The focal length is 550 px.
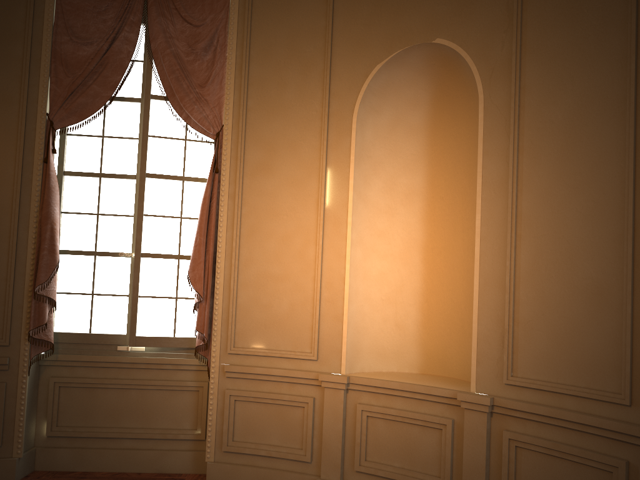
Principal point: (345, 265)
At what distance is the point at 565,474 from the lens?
2.90 metres

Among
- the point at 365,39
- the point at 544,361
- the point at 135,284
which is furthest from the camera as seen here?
the point at 135,284

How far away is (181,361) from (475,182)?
2587mm

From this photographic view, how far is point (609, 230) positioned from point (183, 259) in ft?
9.94

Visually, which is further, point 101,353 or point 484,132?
point 101,353

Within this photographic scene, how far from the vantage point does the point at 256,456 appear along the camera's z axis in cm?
401

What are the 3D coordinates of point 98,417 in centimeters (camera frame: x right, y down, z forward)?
(-192, 118, 430)

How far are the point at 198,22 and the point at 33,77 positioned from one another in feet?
4.20

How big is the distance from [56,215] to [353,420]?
260cm

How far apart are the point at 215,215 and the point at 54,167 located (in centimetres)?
123

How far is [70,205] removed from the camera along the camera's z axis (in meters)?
4.36

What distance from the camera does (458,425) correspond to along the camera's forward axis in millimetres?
3378

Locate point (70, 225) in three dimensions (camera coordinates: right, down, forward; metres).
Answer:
(-2.16, -0.32, 4.36)

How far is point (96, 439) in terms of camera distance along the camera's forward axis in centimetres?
429

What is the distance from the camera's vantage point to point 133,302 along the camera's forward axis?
423 centimetres

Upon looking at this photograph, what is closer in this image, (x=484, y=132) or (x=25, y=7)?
(x=484, y=132)

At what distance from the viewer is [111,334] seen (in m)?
4.32

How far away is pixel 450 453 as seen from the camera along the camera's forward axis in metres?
3.37

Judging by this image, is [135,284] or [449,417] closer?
[449,417]

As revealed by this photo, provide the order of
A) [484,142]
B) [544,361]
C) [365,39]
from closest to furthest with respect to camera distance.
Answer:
[544,361] → [484,142] → [365,39]

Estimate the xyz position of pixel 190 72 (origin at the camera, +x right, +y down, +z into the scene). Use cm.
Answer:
(-119, -149, 428)

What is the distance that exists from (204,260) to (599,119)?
2771 millimetres

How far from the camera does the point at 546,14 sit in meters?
3.16
